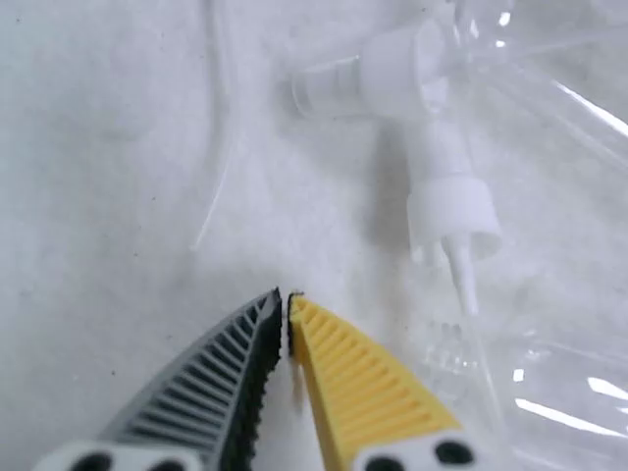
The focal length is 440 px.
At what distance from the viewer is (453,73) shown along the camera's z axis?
0.459 ft

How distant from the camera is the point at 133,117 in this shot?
157 mm

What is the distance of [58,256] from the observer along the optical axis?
0.156m

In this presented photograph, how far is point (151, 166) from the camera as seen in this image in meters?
0.155

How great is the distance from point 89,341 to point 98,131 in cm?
7.4

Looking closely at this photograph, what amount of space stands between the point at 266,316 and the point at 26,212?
100mm

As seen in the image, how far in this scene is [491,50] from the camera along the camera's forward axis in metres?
0.138

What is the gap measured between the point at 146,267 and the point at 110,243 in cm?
1.6

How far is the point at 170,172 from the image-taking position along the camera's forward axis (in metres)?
0.154

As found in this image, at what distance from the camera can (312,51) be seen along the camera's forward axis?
149 millimetres

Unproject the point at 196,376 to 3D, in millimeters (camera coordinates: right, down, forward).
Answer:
(-26, 30, 98)

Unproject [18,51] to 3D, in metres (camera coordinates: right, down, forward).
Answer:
(-0.111, -0.070, 0.165)

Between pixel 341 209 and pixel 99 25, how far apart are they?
0.113 metres

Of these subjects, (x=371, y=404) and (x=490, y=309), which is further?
(x=490, y=309)

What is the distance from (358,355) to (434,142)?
7.0 centimetres

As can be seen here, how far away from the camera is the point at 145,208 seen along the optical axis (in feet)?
0.504

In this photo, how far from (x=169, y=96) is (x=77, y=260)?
6.6 cm

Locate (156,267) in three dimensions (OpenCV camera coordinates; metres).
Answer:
(-0.054, 0.010, 0.151)

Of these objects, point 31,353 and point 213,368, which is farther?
point 31,353

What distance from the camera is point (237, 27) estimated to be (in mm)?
155

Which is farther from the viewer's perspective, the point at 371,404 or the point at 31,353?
the point at 31,353
